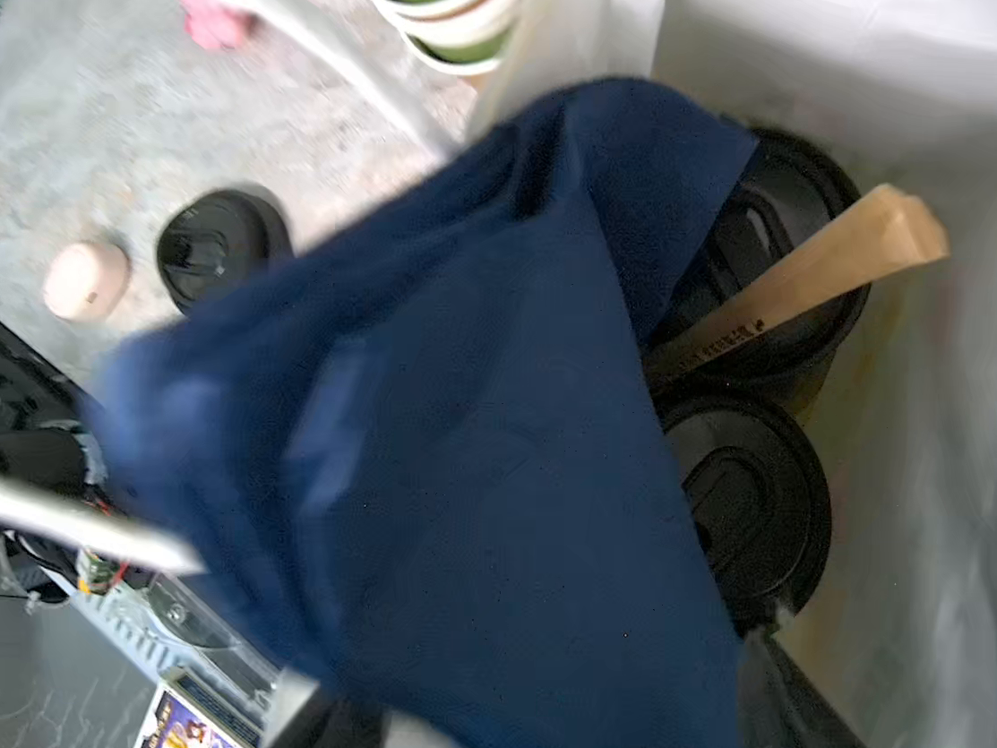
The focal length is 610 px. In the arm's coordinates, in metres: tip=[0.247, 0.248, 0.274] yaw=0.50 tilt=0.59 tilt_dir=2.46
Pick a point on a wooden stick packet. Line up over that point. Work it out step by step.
Wooden stick packet: pixel (803, 275)
Where the gripper would land: (668, 453)
Gap right in the image ≈ 0.045 m
Gap up in the image ≈ 0.063 m
Image right, in the arm's axes = (cos(yaw), sin(yaw)) = (cos(0.50), sin(0.50)) = (0.878, 0.479)
Image up, in the arm's axes = (-sin(yaw), cos(yaw)) = (-0.479, 0.878)
Move = gap right × image right + gap up × image up = 0.045 × (0.878, 0.479) + 0.063 × (-0.479, 0.878) = (0.009, 0.077) m
Target = tip + move = (0.247, 0.248) + (0.009, 0.077) = (0.256, 0.325) m
Length of the move = √(0.009² + 0.077²) = 0.078 m
Lined up to begin with (within 0.02 m)? 0.078 ≥ 0.02, so no
